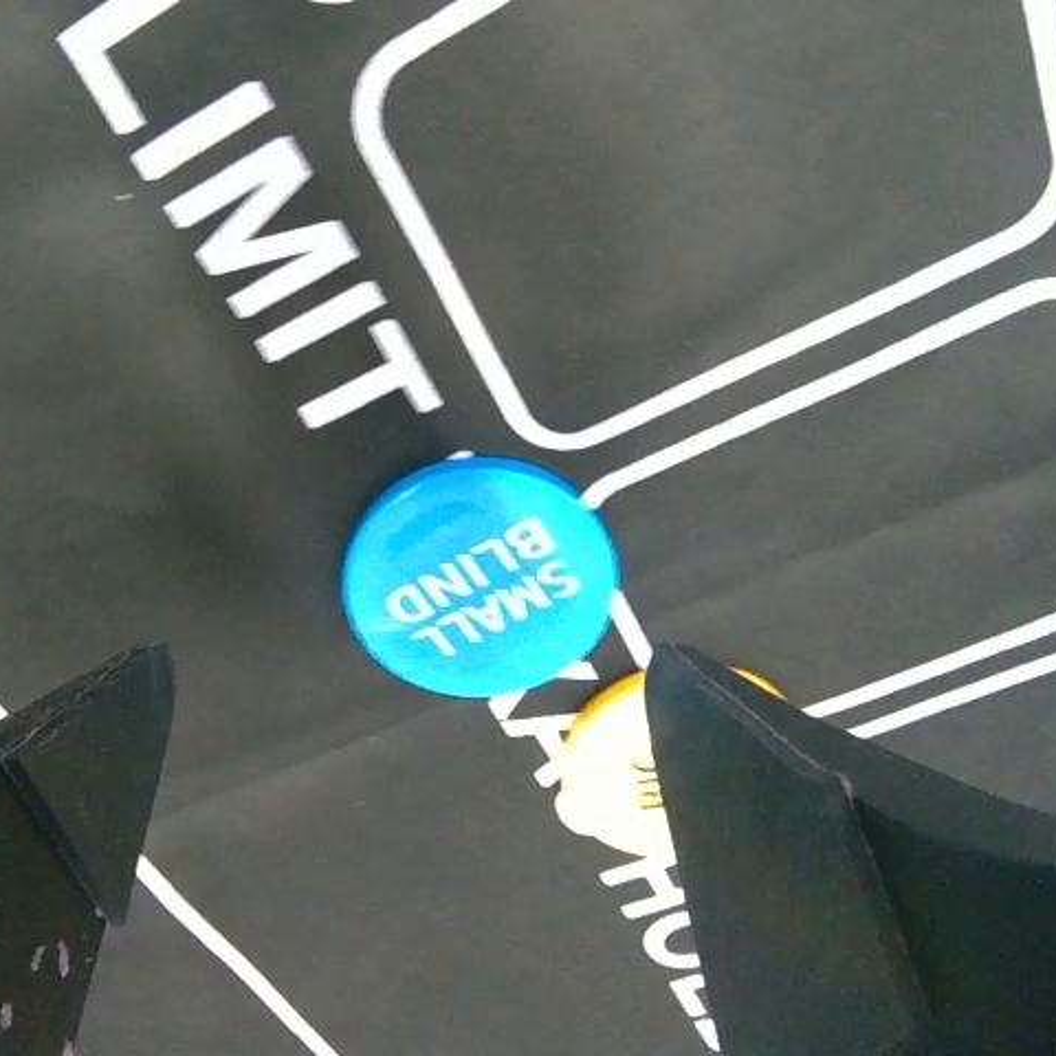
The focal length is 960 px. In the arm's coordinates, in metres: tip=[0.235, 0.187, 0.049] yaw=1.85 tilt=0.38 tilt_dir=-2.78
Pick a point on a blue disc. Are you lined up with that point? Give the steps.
Blue disc: pixel (478, 577)
Where the gripper would land: (411, 569)
Offset right in the picture ≈ 0.012 m
Offset up in the picture ≈ -0.001 m
Picture right, in the arm's axes = (cos(yaw), sin(yaw)) = (cos(1.85), sin(1.85)) = (-0.276, 0.961)
Picture up, in the arm's axes = (-sin(yaw), cos(yaw)) = (-0.961, -0.276)
Move = offset right · picture right + offset up · picture up = 0.012 · (-0.276, 0.961) + (-0.001) · (-0.961, -0.276) = (-0.002, 0.012) m
New position = tip + move = (0.235, 0.187) + (-0.002, 0.012) = (0.233, 0.199) m
Distance to move = √((-0.002)² + 0.012²) = 0.012 m
Lined up (within 0.02 m)? 0.012 < 0.02, so yes
